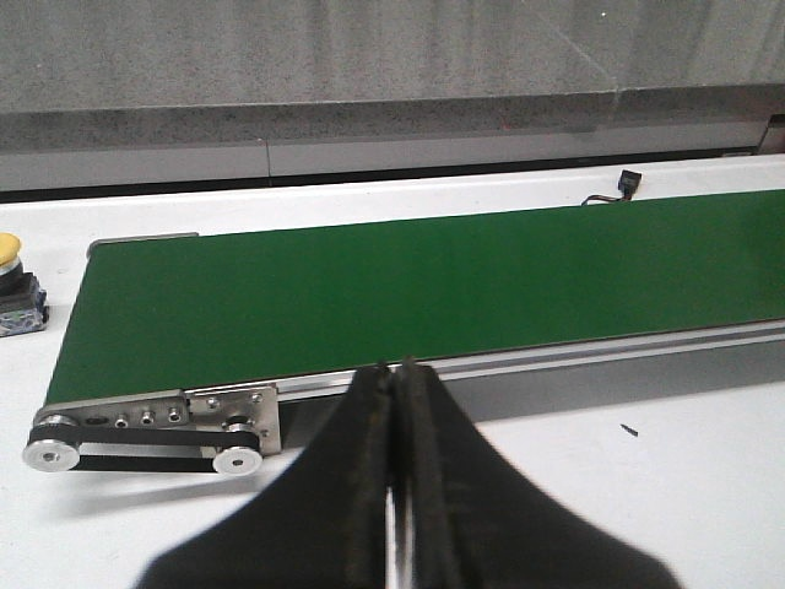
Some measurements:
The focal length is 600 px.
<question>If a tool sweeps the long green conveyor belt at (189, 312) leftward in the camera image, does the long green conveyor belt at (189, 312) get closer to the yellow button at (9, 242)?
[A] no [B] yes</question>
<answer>[B] yes</answer>
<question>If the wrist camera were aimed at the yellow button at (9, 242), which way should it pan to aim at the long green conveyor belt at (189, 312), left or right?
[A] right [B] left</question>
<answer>[A] right</answer>
